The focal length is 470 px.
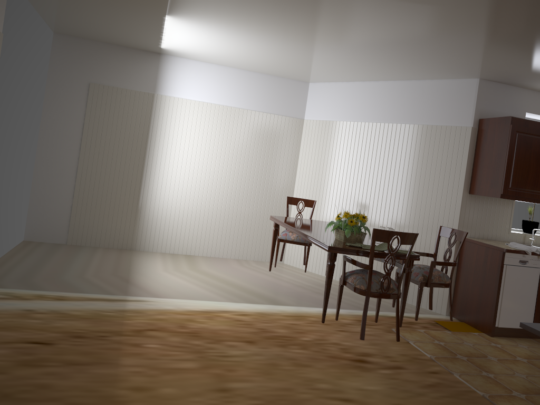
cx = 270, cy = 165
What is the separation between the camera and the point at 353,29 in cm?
378

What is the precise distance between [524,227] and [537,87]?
5.00 ft

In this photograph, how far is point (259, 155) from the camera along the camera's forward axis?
20.1 feet

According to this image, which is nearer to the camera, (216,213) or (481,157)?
(481,157)

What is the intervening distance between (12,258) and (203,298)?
202cm

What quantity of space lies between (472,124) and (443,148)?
1.25 feet

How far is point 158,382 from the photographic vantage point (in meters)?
2.54

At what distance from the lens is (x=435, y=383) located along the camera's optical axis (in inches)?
120

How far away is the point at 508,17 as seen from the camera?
308cm

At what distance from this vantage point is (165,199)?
229 inches

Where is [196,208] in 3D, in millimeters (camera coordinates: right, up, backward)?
(-930, -552, -5933)

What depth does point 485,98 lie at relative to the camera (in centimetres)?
481

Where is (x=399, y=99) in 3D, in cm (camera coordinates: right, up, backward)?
(149, 75, -535)

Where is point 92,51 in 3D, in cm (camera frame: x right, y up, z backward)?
(-212, 136, -556)

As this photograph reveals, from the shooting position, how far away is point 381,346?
142 inches

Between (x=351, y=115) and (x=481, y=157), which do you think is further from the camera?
(x=351, y=115)

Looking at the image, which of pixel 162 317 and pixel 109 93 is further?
pixel 109 93

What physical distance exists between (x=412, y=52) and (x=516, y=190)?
163cm

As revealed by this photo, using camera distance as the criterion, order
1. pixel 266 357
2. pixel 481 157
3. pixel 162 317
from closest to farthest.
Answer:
pixel 266 357
pixel 162 317
pixel 481 157

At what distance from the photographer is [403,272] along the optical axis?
3.18 metres

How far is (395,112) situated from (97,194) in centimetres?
367

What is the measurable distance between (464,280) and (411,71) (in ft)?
7.18

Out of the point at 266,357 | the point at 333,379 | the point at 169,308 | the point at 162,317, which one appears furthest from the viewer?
the point at 169,308
